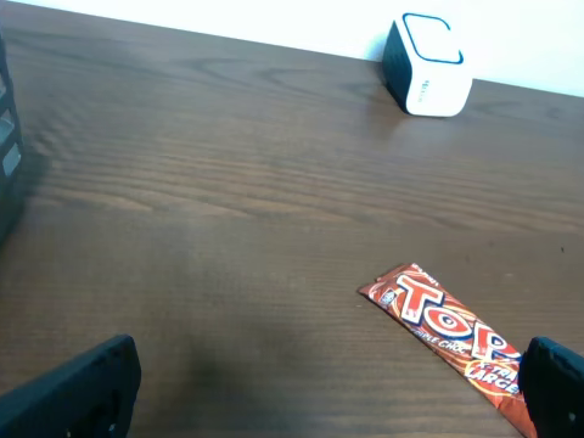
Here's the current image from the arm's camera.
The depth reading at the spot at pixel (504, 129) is 0.51 metres.
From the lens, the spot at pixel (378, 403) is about 0.23 metres away.
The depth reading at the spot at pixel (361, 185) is 0.38 metres.
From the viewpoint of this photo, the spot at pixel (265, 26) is 0.56 metres away.
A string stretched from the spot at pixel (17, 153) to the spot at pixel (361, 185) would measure 0.26 metres.
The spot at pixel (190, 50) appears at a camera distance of 0.52 metres.
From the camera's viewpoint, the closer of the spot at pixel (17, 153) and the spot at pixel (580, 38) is the spot at pixel (17, 153).
